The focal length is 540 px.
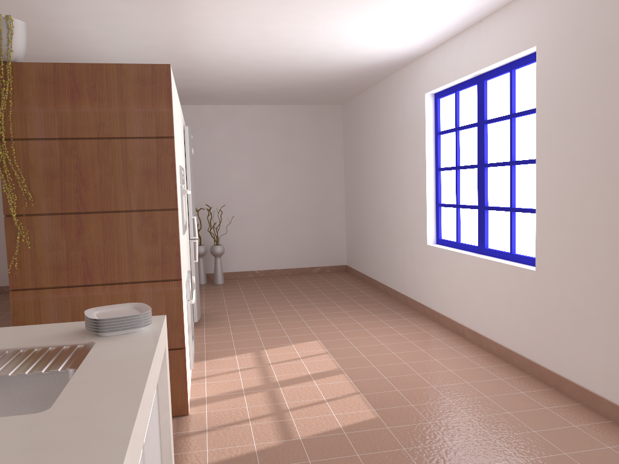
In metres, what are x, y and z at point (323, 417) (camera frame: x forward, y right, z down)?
(3.03, 0.08, 1.05)

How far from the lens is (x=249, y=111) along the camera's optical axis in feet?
25.2

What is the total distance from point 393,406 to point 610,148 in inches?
73.0

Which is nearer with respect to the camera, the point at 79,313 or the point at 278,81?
the point at 79,313

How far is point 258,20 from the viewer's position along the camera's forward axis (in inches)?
151

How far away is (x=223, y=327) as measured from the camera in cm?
509

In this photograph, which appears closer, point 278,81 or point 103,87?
point 103,87

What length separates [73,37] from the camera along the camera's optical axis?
4106 millimetres

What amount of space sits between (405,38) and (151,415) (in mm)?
3687

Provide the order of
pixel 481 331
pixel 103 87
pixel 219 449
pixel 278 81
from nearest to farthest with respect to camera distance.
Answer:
pixel 219 449
pixel 103 87
pixel 481 331
pixel 278 81

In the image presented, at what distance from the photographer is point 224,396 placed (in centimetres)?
339

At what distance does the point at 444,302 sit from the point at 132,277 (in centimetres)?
292

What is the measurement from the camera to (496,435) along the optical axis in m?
2.75

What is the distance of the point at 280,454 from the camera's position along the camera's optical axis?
2625 mm

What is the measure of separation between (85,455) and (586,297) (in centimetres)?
283

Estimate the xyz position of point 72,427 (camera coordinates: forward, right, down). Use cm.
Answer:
(116, -52, 42)

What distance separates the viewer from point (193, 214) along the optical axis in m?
5.03

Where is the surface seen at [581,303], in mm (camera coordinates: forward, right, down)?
(3084, 1563, 412)

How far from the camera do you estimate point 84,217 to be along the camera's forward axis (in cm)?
292

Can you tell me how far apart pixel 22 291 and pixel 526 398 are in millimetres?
2942

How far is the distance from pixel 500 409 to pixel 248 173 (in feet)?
17.8

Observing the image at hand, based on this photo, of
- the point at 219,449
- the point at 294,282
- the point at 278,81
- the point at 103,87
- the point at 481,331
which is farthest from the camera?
the point at 294,282

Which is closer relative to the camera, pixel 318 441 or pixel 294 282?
pixel 318 441
